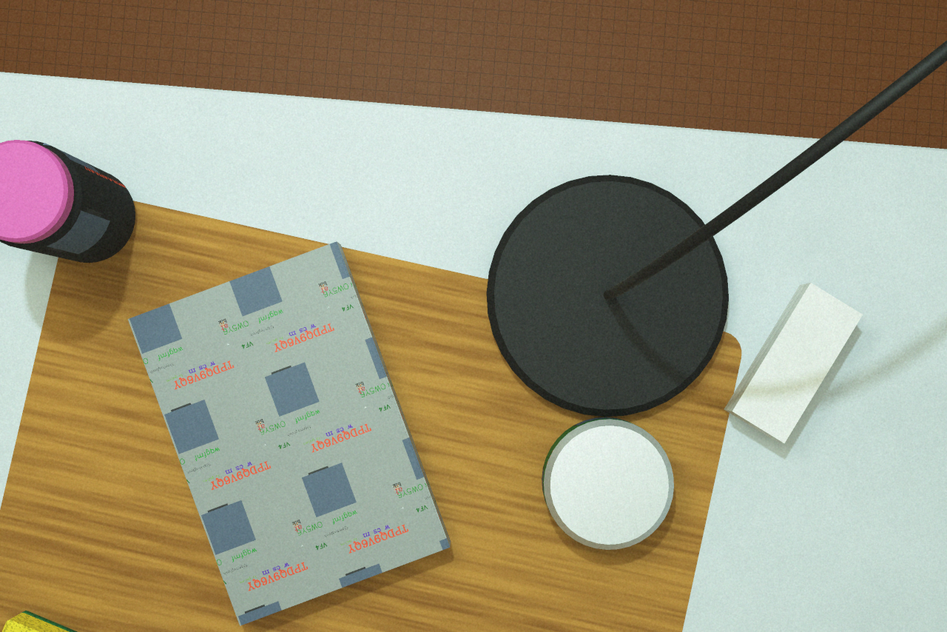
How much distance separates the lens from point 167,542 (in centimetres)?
88.4

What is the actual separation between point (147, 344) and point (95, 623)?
0.194 meters

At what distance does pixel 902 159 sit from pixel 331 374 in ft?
1.355

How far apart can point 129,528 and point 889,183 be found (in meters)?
0.566

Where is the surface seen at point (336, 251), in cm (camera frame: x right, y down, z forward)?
(-9.0, -4.3, 86.2)

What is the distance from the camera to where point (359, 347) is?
86.0cm

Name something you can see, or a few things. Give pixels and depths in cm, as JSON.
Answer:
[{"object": "block", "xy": [793, 362], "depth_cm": 85.6}, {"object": "can", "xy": [607, 483], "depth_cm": 84.9}]

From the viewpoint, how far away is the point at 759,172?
89.0 cm

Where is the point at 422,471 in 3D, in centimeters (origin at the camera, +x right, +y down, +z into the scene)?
(-3.4, 10.3, 86.7)

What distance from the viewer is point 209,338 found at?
860mm

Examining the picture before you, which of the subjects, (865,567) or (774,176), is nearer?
(774,176)

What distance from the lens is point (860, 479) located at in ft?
2.900

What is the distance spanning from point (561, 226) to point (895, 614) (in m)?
0.346

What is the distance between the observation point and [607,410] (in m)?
0.868

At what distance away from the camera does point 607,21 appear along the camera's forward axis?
5.574ft

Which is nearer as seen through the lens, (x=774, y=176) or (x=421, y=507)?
(x=774, y=176)

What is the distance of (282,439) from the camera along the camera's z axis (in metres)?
0.859
